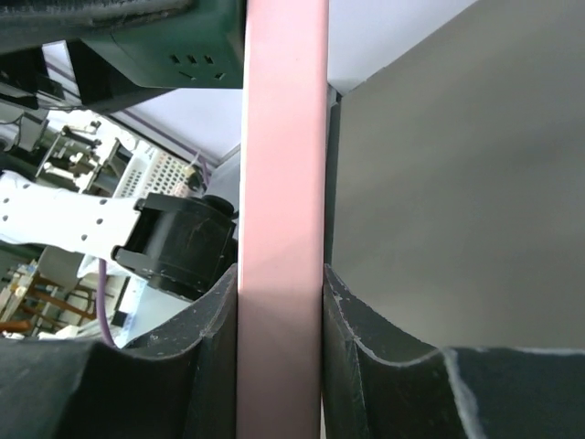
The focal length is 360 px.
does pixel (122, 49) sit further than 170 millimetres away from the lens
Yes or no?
no
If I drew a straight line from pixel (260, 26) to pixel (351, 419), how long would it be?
118 millimetres
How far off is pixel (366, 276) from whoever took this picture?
294 millimetres
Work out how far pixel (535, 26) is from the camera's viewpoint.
270 millimetres
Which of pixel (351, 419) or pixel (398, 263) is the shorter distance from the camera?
pixel (351, 419)
